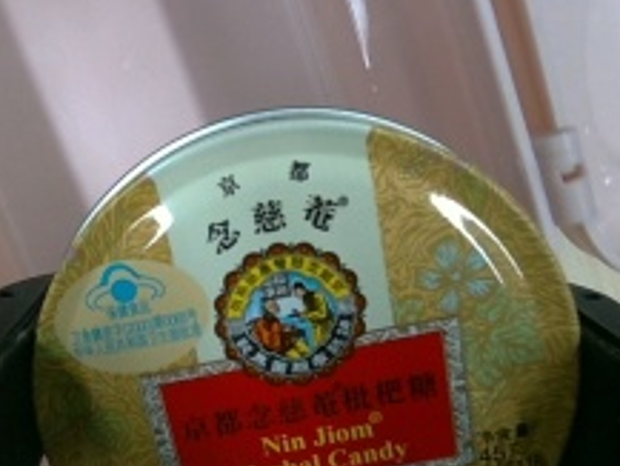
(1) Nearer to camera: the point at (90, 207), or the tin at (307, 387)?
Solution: The tin at (307, 387)
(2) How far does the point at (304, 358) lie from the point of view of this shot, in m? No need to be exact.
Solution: 0.07 meters
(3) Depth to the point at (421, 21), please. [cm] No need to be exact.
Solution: 25 centimeters
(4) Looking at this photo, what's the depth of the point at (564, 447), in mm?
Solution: 81 millimeters
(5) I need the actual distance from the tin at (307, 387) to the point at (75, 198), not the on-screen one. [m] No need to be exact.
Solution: 0.20 meters
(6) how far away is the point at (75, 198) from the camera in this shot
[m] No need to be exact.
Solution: 0.24 meters
